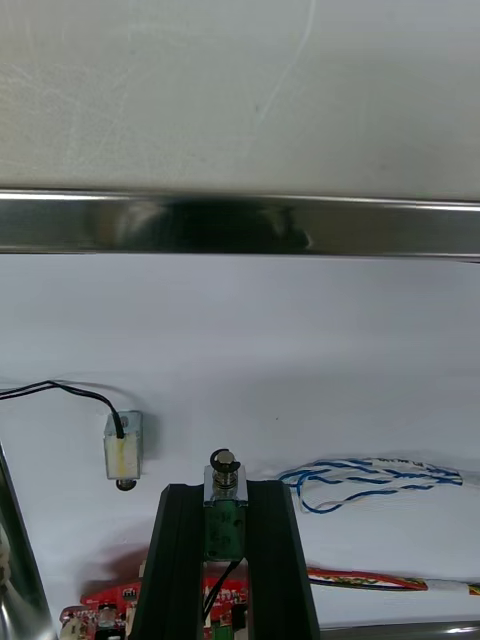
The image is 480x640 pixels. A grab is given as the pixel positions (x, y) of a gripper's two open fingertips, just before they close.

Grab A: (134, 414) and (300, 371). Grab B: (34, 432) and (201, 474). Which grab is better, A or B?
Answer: B

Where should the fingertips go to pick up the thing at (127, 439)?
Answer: [[70, 435], [172, 415]]

